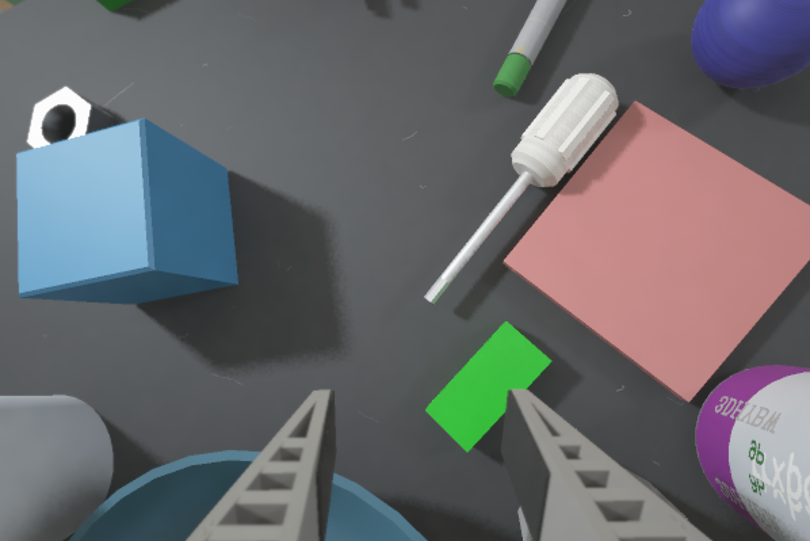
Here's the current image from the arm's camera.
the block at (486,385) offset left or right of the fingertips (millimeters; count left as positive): -29
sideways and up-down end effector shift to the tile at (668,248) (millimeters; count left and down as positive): [-93, -24]
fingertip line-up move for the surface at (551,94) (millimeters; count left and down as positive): [-61, -77]
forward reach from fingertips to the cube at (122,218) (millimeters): 61
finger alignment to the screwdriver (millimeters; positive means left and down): [-50, -57]
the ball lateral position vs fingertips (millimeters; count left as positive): -109
